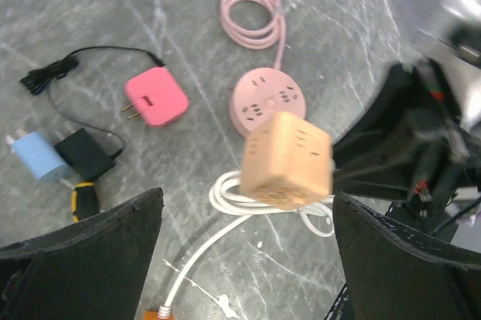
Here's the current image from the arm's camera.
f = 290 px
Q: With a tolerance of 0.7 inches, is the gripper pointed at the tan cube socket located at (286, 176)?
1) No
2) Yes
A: 1
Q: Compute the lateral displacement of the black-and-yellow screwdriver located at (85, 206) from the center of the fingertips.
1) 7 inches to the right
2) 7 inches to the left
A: 2
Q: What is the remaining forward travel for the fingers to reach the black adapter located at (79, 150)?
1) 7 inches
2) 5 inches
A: 2
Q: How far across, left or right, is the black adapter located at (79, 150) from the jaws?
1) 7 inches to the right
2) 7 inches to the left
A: 2
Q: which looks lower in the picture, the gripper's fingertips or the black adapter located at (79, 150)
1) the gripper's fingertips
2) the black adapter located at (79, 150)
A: 1
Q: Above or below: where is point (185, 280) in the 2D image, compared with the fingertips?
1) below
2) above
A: 1
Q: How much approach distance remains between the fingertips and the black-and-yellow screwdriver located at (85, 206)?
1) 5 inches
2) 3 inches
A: 2
